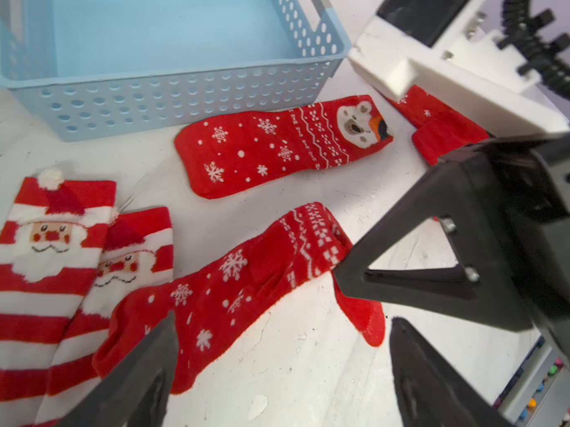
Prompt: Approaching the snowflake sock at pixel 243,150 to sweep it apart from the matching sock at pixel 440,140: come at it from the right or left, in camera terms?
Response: right

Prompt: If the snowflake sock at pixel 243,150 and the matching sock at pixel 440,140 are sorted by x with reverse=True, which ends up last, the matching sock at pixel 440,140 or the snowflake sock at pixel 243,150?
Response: the snowflake sock

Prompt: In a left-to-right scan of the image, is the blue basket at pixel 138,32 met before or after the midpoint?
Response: before

